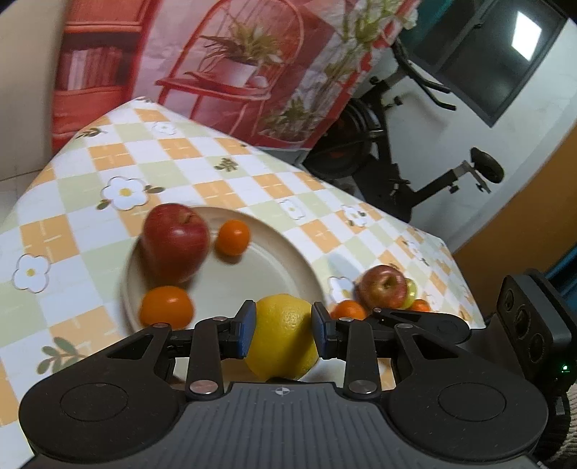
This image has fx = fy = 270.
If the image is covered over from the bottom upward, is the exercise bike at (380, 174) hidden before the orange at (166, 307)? No
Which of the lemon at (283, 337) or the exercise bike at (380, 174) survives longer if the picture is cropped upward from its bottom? The exercise bike
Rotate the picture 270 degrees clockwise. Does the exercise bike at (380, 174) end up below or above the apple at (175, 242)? Above
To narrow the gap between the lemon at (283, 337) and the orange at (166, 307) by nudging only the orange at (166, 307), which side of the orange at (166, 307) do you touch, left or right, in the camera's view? Left
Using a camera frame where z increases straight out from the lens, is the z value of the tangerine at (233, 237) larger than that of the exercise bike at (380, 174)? No
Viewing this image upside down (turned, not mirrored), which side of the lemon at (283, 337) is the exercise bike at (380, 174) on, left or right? Left
